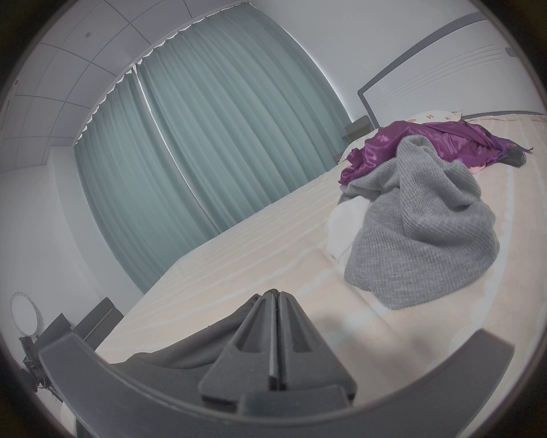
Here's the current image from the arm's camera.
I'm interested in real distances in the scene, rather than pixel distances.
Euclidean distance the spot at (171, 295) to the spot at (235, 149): 118 cm
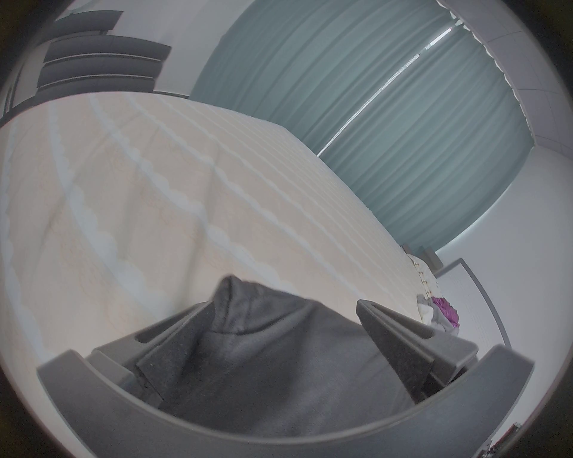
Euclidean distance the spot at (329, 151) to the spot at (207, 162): 128 cm
